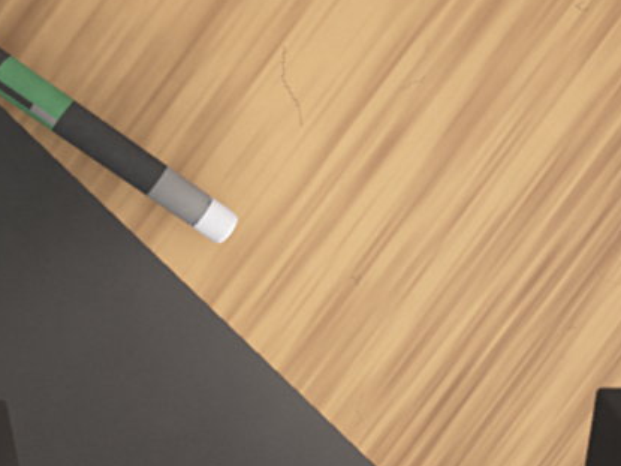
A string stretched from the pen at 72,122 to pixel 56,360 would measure 3 inches.
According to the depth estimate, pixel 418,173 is 8 inches from the camera.
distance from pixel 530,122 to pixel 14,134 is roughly 6 inches
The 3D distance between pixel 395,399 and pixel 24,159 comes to 5 inches.
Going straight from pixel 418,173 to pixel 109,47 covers 4 inches.
